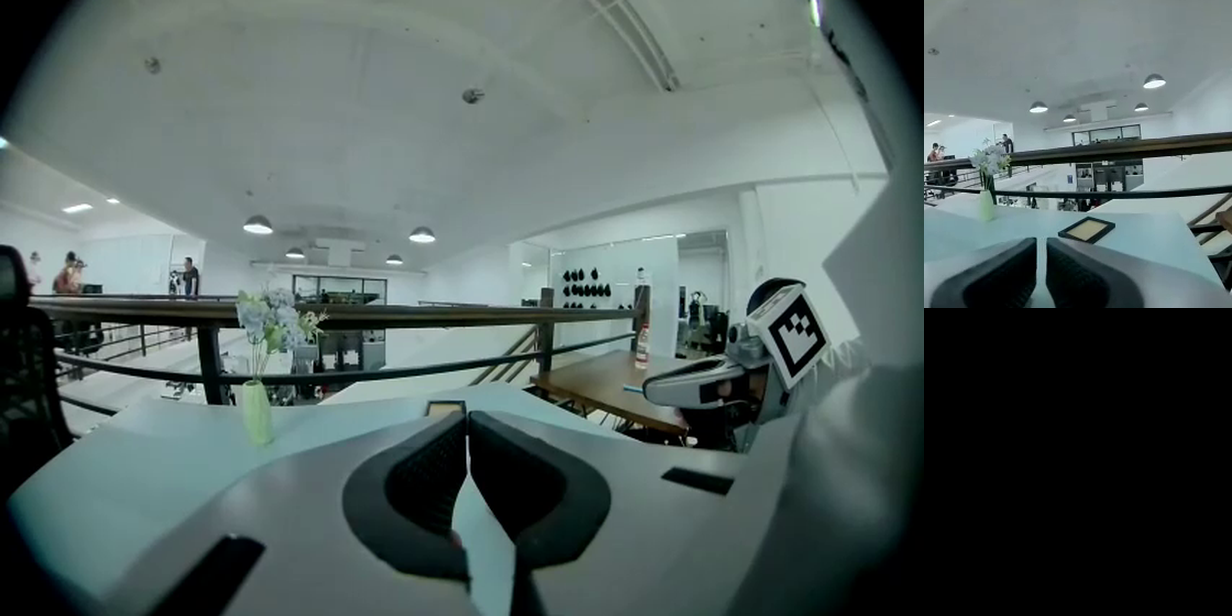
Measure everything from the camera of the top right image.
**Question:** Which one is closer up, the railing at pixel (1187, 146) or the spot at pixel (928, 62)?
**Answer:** Closer: the railing at pixel (1187, 146)

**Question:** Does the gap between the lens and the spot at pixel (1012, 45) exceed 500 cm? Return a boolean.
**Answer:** false

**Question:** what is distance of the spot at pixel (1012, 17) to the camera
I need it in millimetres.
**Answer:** I'd estimate 2241 mm.

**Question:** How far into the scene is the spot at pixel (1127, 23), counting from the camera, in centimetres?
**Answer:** I'd say 294.1 cm.

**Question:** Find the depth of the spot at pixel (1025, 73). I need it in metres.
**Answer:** I'd say 4.023 m.

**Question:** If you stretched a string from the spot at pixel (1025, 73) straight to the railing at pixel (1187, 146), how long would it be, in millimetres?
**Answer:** That's roughly 4388 mm.

